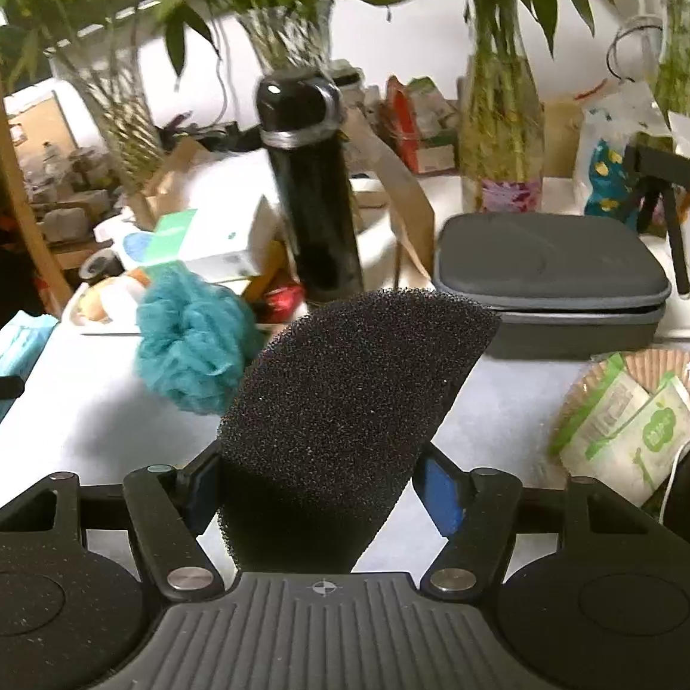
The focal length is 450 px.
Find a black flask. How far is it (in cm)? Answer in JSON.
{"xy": [298, 105], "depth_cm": 29.5}
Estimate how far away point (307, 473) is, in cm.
11.8
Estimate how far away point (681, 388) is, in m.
0.264
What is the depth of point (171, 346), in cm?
35.6
